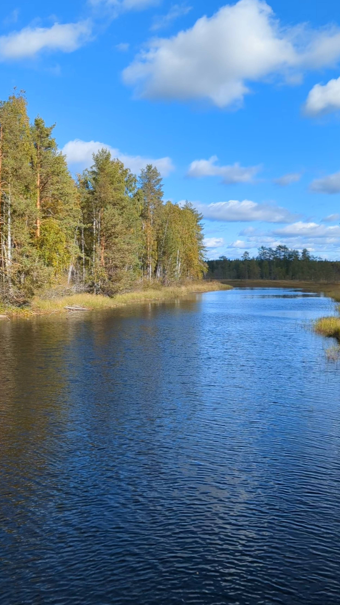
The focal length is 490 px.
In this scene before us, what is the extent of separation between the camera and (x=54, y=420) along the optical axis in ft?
40.6

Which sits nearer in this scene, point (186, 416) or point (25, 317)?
point (186, 416)

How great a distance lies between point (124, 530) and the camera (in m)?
7.24

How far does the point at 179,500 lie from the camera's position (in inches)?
321

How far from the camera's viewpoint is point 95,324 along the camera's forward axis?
33.4 metres

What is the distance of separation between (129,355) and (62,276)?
104 feet

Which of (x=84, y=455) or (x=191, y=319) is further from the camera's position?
(x=191, y=319)

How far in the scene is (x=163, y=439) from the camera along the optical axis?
1104 centimetres

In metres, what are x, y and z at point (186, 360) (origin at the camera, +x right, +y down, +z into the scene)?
(0.71, 2.42, 20.48)

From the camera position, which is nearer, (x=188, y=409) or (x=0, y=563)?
(x=0, y=563)

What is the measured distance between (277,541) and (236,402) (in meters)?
7.11

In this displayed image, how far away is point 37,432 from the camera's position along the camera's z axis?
11442mm

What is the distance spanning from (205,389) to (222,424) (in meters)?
3.52

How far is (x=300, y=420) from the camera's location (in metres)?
12.5

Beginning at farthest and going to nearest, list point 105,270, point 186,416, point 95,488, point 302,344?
point 105,270
point 302,344
point 186,416
point 95,488

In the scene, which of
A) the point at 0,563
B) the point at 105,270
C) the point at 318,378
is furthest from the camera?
the point at 105,270

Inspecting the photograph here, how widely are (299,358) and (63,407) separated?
11362mm

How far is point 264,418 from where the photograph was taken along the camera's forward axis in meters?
12.6

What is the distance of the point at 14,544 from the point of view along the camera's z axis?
6834 mm

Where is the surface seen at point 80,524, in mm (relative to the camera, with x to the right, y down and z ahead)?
(-1340, 3310, 7371)

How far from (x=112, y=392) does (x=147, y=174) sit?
6195cm

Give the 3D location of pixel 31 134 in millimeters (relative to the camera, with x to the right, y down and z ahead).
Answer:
(-11930, -14435, 41598)

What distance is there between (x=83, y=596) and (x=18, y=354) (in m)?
16.5
